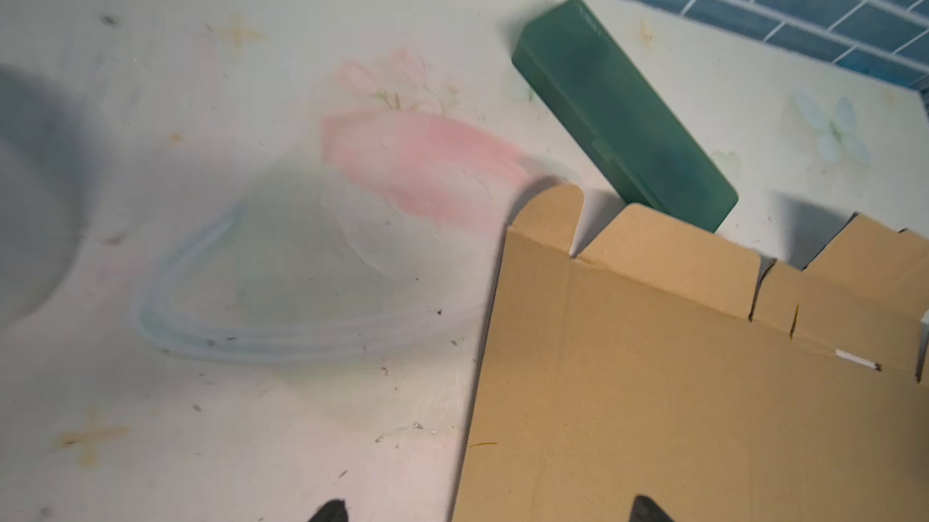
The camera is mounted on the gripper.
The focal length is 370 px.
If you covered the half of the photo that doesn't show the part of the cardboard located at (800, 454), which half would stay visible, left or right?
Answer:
right
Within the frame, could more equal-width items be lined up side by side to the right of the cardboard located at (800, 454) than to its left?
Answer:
no
